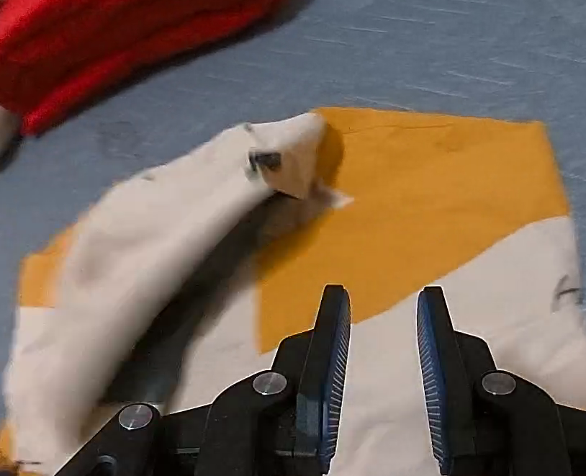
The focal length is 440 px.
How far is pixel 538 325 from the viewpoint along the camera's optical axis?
0.778 ft

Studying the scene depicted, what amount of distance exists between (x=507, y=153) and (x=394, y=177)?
3.84 inches

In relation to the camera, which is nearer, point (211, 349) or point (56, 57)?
point (211, 349)

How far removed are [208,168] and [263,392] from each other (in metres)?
0.341

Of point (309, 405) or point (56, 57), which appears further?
point (56, 57)

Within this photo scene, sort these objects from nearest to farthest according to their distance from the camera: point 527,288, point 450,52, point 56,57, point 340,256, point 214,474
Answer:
point 214,474
point 527,288
point 340,256
point 450,52
point 56,57

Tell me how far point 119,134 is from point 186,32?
18.3 cm

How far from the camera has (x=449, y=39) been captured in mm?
460

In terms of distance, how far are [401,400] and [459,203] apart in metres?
0.153

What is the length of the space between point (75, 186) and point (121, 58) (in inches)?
8.47

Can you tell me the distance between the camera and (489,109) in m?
0.387

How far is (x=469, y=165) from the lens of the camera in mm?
338

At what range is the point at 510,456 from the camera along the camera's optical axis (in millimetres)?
64

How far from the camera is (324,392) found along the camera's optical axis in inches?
3.43

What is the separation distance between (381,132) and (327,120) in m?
0.063

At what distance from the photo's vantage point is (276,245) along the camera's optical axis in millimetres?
365

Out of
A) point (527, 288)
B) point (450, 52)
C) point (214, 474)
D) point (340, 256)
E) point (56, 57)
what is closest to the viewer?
point (214, 474)

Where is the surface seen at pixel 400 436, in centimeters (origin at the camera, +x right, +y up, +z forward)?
(6.3, -13.0, 26.3)

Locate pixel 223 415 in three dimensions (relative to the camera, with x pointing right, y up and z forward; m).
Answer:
(-0.014, -0.034, 0.080)

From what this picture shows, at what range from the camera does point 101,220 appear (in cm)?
40.7

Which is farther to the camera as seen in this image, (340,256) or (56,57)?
(56,57)

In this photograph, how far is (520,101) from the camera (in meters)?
0.375

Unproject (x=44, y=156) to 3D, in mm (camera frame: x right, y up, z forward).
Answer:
(-452, 127, 705)
